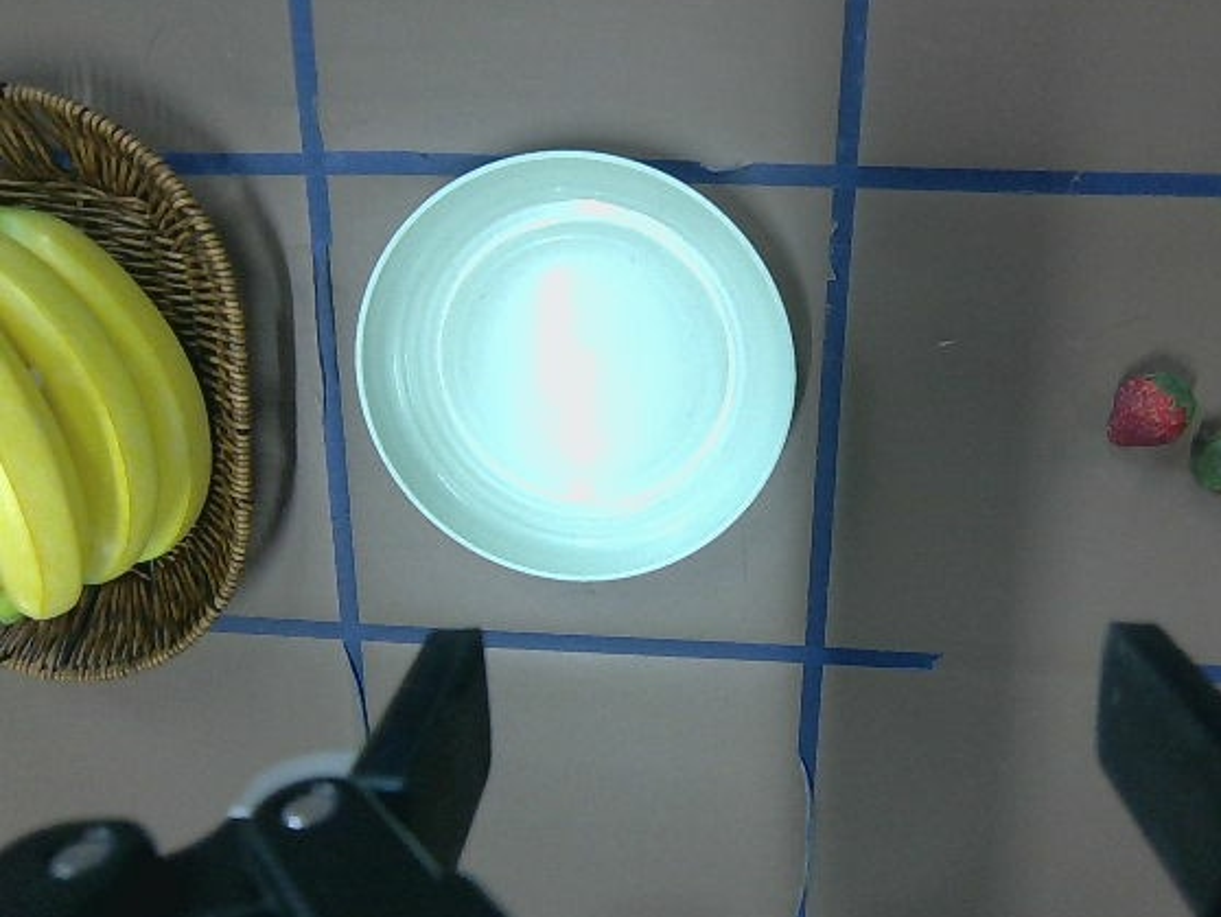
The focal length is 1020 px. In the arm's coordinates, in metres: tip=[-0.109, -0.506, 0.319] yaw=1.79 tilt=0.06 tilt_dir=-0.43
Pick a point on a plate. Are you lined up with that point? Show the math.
Plate: pixel (576, 368)
Where the gripper would land: (785, 318)
Error right in the picture ≈ -0.097 m
Error up in the picture ≈ -0.026 m
Picture right, in the arm's axes = (cos(yaw), sin(yaw)) = (cos(1.79), sin(1.79)) = (-0.217, 0.976)
Picture up, in the arm's axes = (-sin(yaw), cos(yaw)) = (-0.976, -0.217)
Move = error right · picture right + error up · picture up = -0.097 · (-0.217, 0.976) + (-0.026) · (-0.976, -0.217) = (0.046, -0.089) m
Goal = tip + move = (-0.109, -0.506) + (0.046, -0.089) = (-0.063, -0.595) m
Length of the move = √(0.046² + (-0.089)²) = 0.100 m
Lined up (within 0.02 m)? 0.100 ≥ 0.02, so no
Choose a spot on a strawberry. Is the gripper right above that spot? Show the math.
Strawberry: pixel (1154, 405)
Where the gripper would land: (785, 318)
Error right in the picture ≈ 0.158 m
Error up in the picture ≈ -0.039 m
Picture right, in the arm's axes = (cos(yaw), sin(yaw)) = (cos(1.79), sin(1.79)) = (-0.217, 0.976)
Picture up, in the arm's axes = (-sin(yaw), cos(yaw)) = (-0.976, -0.217)
Move = error right · picture right + error up · picture up = 0.158 · (-0.217, 0.976) + (-0.039) · (-0.976, -0.217) = (0.004, 0.163) m
Goal = tip + move = (-0.109, -0.506) + (0.004, 0.163) = (-0.105, -0.343) m
Length of the move = √(0.004² + 0.163²) = 0.163 m
Lined up (within 0.02 m)? 0.163 ≥ 0.02, so no
